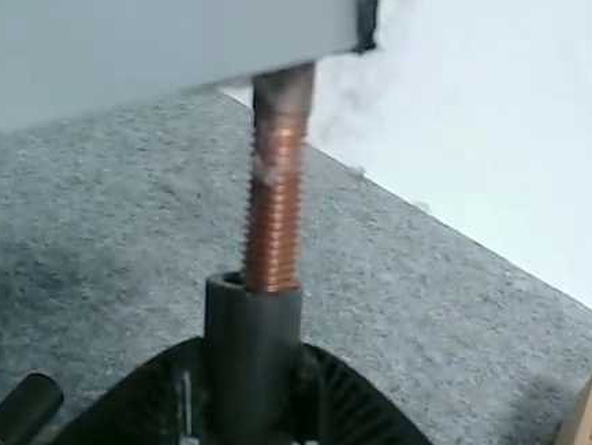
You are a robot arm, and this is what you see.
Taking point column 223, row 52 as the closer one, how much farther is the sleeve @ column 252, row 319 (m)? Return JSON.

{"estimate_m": 0.031}

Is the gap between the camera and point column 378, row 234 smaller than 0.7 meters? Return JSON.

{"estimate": true}

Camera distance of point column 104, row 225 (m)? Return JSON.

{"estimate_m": 0.362}

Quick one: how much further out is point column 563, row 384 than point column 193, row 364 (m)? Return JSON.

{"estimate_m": 0.251}

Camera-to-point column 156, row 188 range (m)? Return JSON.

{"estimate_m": 0.415}

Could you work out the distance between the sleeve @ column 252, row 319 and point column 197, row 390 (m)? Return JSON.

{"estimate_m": 0.018}

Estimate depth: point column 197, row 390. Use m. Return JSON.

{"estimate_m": 0.119}

